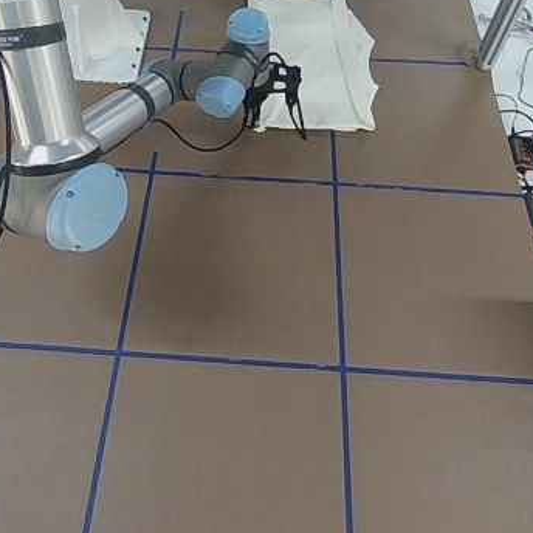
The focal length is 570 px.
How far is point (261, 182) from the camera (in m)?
1.23
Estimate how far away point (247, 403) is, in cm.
97.1
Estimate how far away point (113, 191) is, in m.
0.73
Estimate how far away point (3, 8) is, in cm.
63.2
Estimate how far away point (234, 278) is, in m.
1.10
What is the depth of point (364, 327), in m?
1.05
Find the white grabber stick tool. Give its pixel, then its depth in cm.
(524, 19), 166.6 cm
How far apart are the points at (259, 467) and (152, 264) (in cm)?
41.4
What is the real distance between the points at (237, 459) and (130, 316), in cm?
31.2
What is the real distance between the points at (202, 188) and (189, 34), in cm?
50.0
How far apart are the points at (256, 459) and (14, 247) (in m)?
0.61
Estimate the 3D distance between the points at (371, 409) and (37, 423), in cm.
55.7
